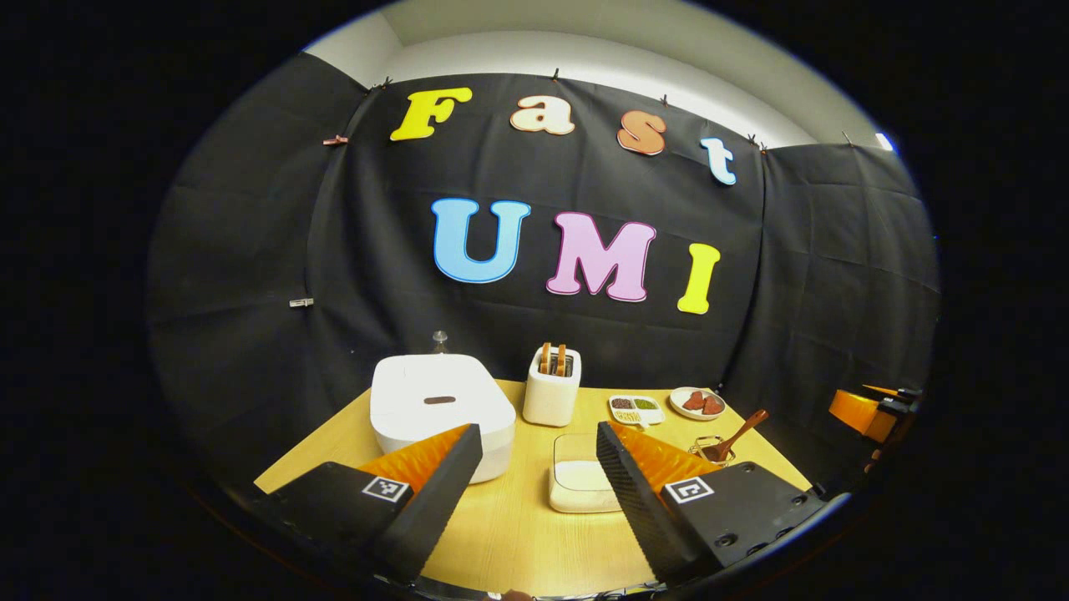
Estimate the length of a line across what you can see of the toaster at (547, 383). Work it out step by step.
Physical size ≈ 12.2 cm
Edges: (526, 380), (578, 389)
Size in the image = √((578 - 526)² + (389 - 380)²) = 53 px
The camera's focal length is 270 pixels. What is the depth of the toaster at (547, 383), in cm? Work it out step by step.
Distance from the camera = focal length · physical size / size in the image = 270 · 12.2 / 53 = 62.2 cm
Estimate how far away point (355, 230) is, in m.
0.742
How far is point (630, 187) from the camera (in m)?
0.789
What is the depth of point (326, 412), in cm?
71.4
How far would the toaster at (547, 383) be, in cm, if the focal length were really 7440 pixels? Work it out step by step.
Distance from the camera = focal length · physical size / size in the image = 7440 · 12.2 / 53 = 1712.6 cm
